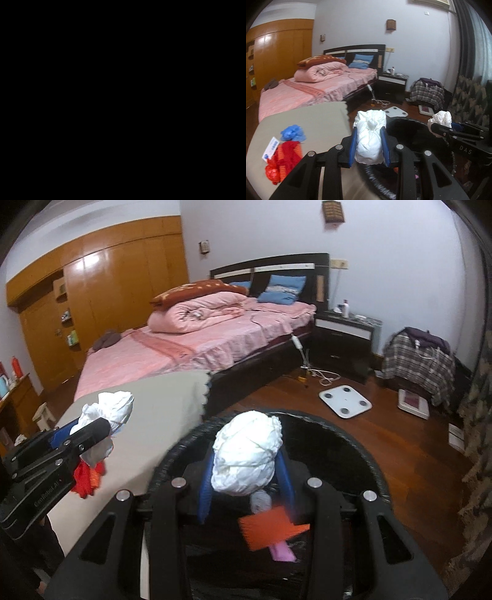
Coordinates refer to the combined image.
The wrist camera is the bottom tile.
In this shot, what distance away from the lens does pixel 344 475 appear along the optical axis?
10.37 inches

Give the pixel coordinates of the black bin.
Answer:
(363,446)

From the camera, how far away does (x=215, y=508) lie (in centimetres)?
30.3

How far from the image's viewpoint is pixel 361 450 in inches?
9.70

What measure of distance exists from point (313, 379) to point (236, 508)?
1.235 meters

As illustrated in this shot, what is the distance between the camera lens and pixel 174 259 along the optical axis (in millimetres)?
2565

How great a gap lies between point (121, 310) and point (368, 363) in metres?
3.501

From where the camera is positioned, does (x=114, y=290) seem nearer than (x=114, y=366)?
No

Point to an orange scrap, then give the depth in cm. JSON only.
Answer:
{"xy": [271, 526], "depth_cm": 26.1}

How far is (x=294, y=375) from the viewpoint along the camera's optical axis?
1459 mm

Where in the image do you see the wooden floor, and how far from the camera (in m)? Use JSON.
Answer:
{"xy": [400, 446], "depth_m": 0.752}

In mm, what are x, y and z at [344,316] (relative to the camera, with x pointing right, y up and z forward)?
(742, 644, 1178)

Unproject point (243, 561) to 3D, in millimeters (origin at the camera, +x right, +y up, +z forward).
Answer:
(-5, -235, 203)

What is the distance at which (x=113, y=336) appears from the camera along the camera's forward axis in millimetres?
1536

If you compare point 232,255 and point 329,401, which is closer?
point 329,401

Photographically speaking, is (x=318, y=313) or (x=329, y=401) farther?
(x=318, y=313)

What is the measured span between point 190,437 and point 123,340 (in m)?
1.790

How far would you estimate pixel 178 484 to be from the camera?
2.94 inches

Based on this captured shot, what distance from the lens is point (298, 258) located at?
138.1cm

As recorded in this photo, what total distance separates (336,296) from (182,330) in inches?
52.85
